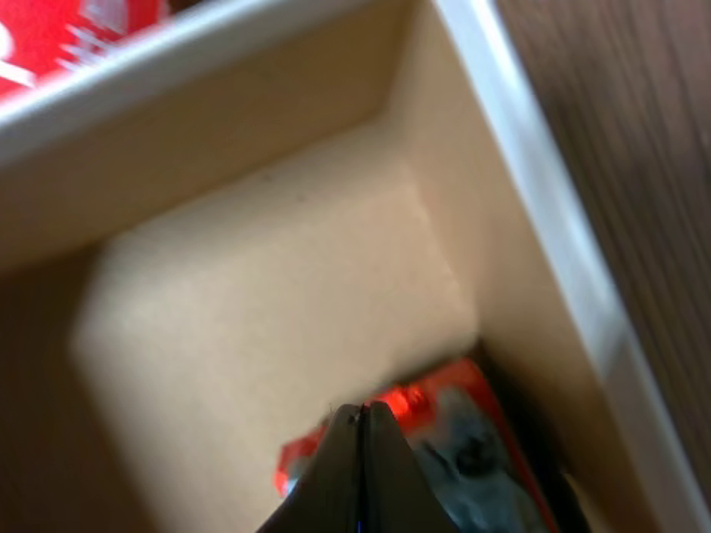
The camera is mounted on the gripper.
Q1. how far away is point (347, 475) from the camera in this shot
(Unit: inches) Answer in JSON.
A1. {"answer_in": 2.7}

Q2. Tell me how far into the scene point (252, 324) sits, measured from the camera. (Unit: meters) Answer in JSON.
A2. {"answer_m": 0.168}

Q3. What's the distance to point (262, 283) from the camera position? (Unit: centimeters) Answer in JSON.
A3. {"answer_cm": 16.7}

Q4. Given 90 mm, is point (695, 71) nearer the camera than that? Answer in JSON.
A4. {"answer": false}

